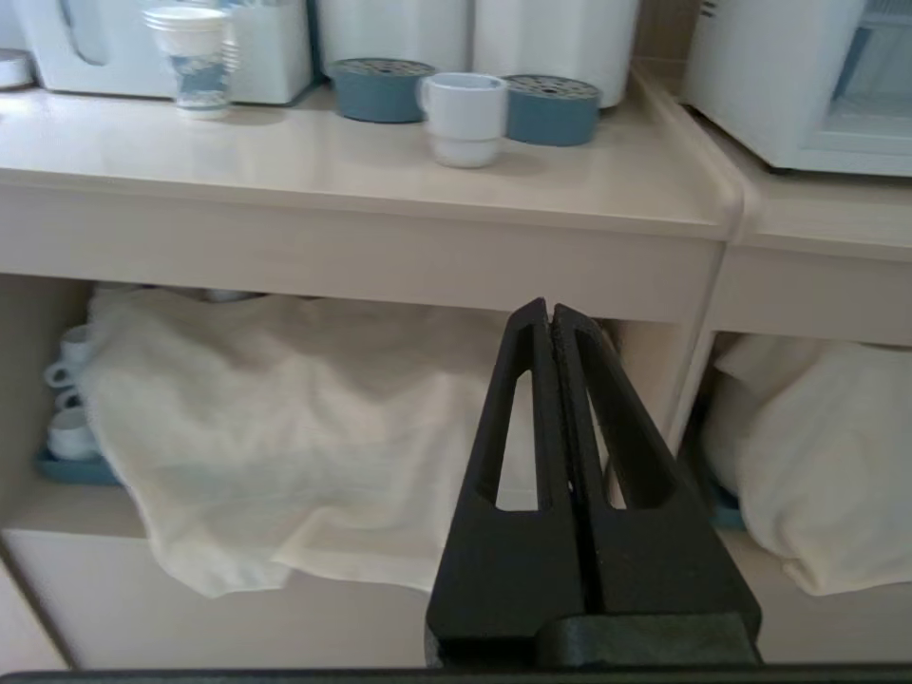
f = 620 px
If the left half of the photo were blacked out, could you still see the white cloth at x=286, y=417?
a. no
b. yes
a
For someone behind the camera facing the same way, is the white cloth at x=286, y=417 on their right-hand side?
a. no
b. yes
a
